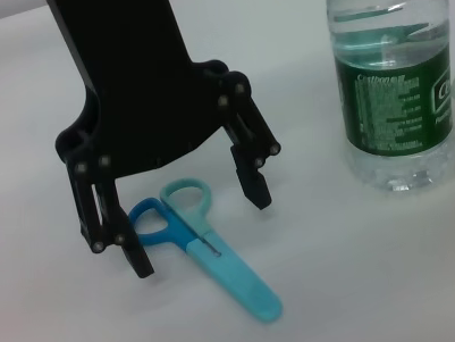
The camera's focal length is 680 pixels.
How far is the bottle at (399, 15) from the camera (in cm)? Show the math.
True span ≈ 5.7 cm
Edge pixels: (328, 19), (447, 13)
Span in the image = sqrt((447 - 328)^2 + (19 - 13)^2) = 119 px
Distance from the camera = focal length * true span / span in the image = 680 * 5.7 / 119 = 32.6 cm
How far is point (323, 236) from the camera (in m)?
0.36
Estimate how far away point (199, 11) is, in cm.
63.6
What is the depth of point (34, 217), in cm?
42.2
